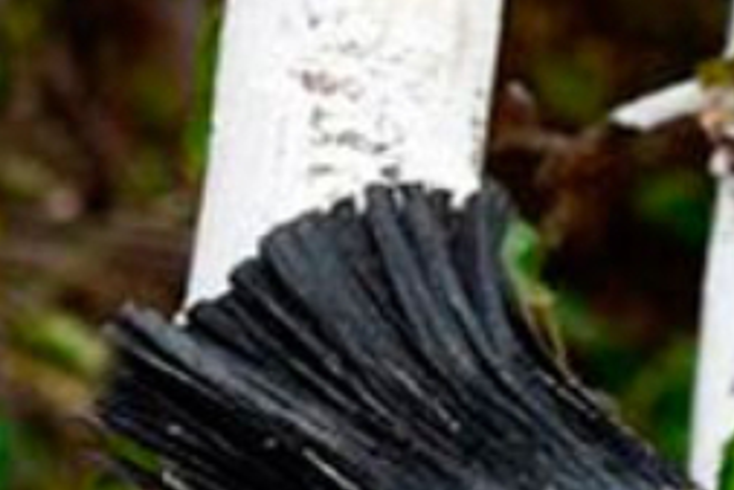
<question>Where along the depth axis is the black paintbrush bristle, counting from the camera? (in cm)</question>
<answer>93.6 cm</answer>
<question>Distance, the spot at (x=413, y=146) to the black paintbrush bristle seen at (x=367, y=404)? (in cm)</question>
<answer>4.3 cm</answer>
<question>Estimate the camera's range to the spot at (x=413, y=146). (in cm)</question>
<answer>95.1 cm</answer>
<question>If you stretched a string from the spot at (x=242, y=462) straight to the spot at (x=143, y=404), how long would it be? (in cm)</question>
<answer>2.2 cm</answer>
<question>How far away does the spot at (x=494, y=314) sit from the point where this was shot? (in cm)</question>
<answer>95.7 cm</answer>
